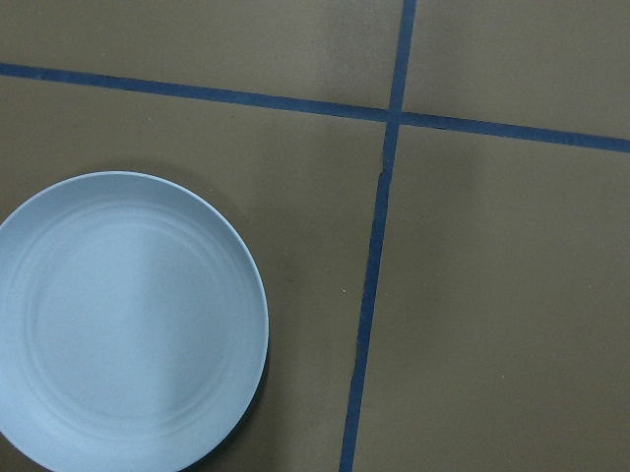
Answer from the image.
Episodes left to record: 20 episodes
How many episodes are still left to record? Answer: 20 episodes
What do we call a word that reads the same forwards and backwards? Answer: A word that reads the same in both directions is called a palindrome.
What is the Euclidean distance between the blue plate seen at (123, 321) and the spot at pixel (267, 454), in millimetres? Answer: approximately 153 mm
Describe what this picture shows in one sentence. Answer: A plain, pale blue round plate sits on a brownish surface crossed by dark blue lines.
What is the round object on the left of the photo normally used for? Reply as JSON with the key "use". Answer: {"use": "serving or holding food"}
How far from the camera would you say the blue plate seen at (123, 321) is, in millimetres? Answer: approximately 356 mm
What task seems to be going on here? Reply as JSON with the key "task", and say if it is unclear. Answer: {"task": "unclear; no action is visible, only an empty plate on a surface"}
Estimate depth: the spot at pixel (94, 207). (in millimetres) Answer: approximately 351 mm
